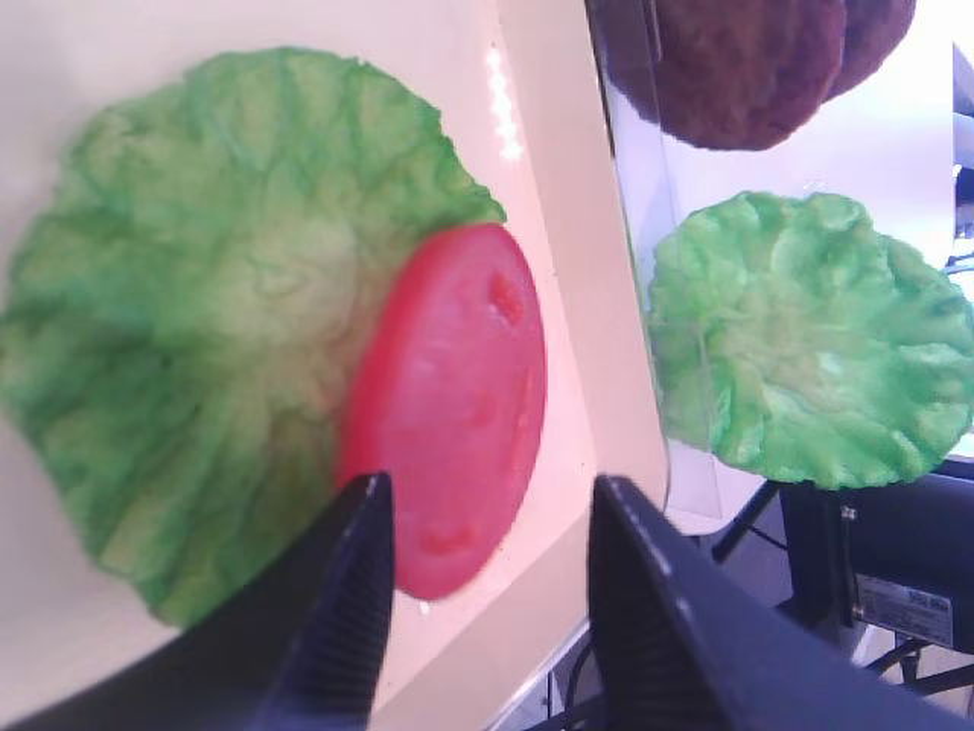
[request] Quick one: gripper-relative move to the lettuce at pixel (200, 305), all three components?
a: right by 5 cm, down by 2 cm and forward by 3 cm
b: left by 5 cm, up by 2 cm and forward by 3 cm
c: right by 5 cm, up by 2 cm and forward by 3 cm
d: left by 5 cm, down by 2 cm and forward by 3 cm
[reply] b
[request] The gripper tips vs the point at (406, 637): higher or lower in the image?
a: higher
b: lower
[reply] a
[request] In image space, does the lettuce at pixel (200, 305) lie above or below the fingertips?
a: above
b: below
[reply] a
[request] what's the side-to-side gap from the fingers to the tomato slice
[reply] Left by 1 cm
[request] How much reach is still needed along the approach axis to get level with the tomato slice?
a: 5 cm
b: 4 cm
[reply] b
